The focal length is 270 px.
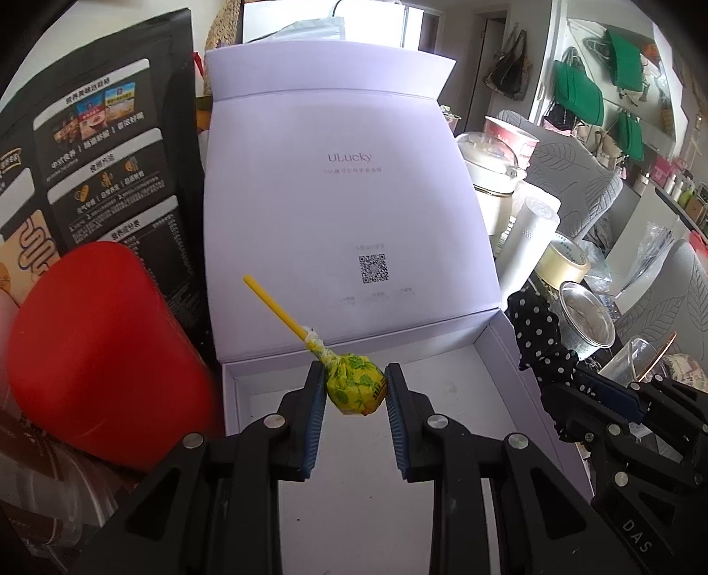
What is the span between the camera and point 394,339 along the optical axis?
19.0cm

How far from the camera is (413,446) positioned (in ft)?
0.23

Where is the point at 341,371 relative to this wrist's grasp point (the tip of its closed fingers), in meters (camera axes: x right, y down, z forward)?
(-0.004, -0.006, -0.023)

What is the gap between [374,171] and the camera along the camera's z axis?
192 millimetres

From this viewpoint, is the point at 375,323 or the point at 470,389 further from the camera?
the point at 470,389

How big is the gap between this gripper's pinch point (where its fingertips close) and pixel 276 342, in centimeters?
5.9

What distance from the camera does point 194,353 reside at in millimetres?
137

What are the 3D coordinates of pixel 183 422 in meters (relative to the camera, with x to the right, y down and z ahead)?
(-0.088, 0.064, 0.111)

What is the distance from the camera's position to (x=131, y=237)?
0.427 feet

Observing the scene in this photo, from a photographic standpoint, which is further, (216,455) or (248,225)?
(248,225)

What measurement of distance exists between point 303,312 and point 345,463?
0.371 feet

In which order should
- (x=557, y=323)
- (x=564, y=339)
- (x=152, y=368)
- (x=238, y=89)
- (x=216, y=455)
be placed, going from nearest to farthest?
(x=216, y=455) < (x=152, y=368) < (x=557, y=323) < (x=238, y=89) < (x=564, y=339)

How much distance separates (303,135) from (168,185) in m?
0.11

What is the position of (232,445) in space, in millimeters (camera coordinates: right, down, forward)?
(-38, 46, 72)

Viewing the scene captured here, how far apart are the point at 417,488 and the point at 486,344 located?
14.1 centimetres

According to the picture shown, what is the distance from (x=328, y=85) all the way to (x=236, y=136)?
9.8cm

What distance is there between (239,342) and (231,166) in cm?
12.7

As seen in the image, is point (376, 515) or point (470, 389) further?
point (470, 389)

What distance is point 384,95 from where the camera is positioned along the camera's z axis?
206 millimetres

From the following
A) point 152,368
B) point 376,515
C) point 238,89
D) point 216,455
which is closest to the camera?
point 216,455

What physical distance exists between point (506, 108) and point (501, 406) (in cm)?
224.0

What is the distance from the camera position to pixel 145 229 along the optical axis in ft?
0.44

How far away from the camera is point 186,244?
6.65 inches

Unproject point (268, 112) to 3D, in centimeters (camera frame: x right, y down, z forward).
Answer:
(-7.0, -15.7, 18.0)

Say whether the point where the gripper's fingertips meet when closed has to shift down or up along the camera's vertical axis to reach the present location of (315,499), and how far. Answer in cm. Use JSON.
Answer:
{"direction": "down", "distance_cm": 10.5}

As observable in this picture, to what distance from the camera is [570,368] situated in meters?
0.10

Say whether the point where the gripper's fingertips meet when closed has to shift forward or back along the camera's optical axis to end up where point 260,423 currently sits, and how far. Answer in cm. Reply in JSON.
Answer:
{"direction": "back", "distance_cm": 5.3}
